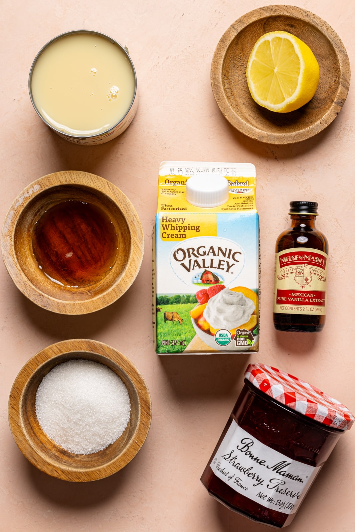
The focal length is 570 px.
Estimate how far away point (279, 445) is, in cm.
37.0
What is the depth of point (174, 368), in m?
0.44
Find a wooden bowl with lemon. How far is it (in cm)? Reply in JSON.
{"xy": [280, 74], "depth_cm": 41.3}
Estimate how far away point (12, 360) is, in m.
0.43
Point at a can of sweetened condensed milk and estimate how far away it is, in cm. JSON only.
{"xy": [85, 87], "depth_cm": 39.1}
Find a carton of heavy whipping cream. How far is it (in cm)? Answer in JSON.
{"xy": [205, 258], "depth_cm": 38.9}
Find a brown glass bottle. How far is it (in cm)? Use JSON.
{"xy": [301, 272], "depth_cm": 40.7}
